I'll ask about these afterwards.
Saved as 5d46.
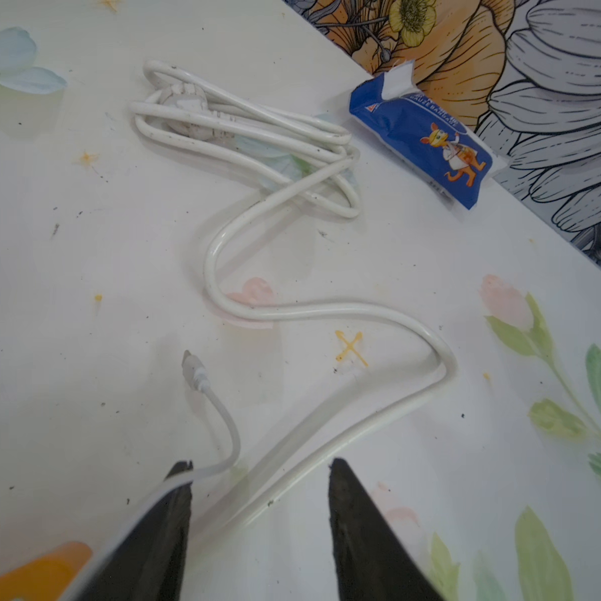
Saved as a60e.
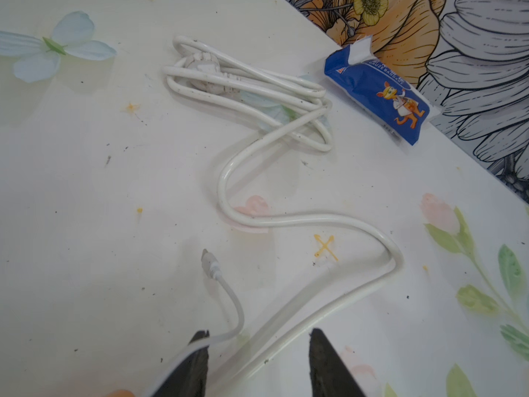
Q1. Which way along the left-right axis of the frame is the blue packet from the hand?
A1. right

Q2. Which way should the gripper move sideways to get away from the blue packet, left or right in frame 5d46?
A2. left

